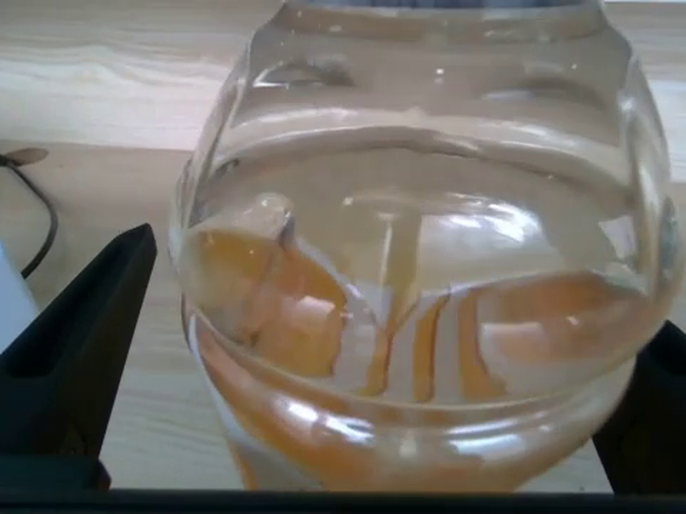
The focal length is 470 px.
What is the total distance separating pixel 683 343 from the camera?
0.281 feet

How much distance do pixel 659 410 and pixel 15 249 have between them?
0.393m

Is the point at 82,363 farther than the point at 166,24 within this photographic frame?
No

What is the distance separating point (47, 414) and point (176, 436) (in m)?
0.166

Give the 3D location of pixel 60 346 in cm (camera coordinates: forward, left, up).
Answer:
(7.8, 5.0, -1.6)

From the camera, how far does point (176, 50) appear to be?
0.412 meters

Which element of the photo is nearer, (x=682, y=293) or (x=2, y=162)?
(x=682, y=293)

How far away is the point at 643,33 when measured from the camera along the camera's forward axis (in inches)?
14.04

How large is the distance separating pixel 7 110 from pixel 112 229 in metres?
0.251

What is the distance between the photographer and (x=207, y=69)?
419mm

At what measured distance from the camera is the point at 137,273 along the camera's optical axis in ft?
0.340

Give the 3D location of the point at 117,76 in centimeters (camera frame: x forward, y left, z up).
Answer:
(43.6, 21.8, 17.5)

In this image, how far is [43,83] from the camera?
451mm

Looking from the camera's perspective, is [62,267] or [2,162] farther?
[2,162]

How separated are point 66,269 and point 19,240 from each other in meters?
0.062

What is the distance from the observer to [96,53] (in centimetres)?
42.4

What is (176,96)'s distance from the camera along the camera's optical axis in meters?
0.439
